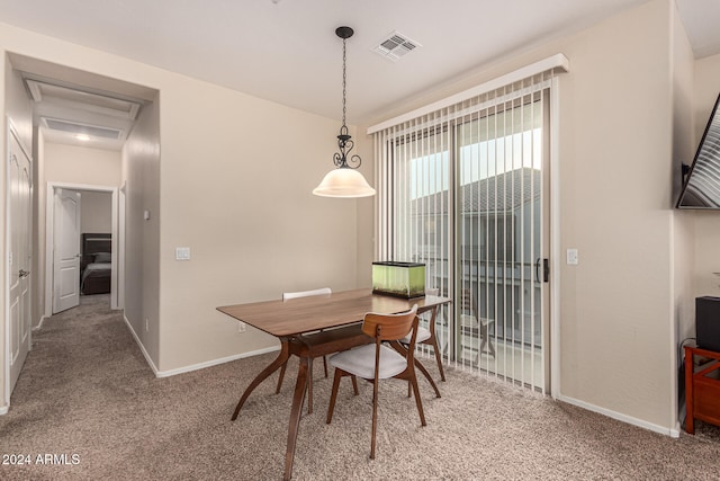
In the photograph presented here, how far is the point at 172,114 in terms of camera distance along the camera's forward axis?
3127 millimetres

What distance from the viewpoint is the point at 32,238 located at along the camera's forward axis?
12.7ft

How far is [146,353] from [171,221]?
1480 millimetres

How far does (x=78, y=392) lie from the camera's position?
8.98 ft

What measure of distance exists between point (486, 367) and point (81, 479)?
2863mm

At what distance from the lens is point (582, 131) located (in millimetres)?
2455

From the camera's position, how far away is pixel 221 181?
3432 mm

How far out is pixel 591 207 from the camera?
2412mm

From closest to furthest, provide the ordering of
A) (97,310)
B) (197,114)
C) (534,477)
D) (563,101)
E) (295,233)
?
(534,477) → (563,101) → (197,114) → (295,233) → (97,310)

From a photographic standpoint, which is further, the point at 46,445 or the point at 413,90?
the point at 413,90

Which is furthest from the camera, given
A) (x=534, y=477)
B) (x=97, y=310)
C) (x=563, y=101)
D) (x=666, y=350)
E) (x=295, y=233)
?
(x=97, y=310)

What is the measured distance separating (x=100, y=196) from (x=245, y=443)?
28.1ft

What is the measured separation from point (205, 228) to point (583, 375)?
3.43m

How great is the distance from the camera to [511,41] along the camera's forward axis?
2.58 m

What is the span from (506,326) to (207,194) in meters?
3.01

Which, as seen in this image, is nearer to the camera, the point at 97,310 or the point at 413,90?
the point at 413,90

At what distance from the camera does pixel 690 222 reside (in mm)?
2523

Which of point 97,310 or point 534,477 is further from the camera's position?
point 97,310

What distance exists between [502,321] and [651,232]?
1.22 m

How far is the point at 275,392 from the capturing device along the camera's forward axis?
273 centimetres

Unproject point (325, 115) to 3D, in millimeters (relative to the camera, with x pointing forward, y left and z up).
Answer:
(4191, 422, 1536)

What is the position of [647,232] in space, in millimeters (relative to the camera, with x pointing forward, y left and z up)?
(2182, -1840, 50)

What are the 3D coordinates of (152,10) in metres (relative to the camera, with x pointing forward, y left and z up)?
(2.24, 1.37, 1.51)
